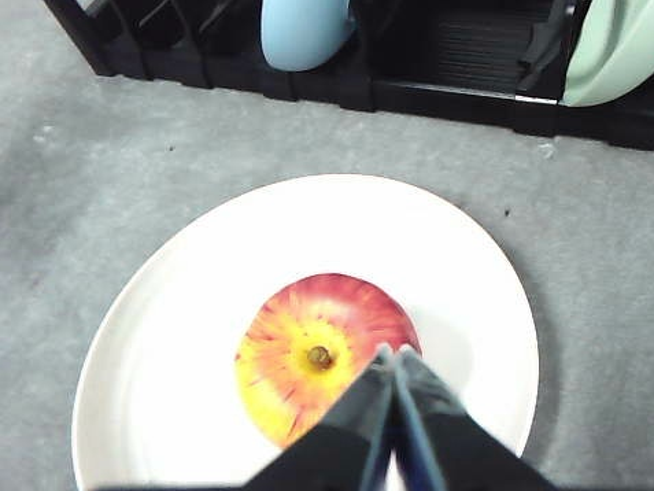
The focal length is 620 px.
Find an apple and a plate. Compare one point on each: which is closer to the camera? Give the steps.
Apple: at (318, 331), depth ≈ 22.2 cm
Plate: at (159, 417), depth ≈ 28.3 cm
Compare the depths: 22.2 < 28.3
Answer: apple
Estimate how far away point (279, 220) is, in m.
0.321
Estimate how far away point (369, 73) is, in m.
0.359
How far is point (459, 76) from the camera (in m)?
0.375
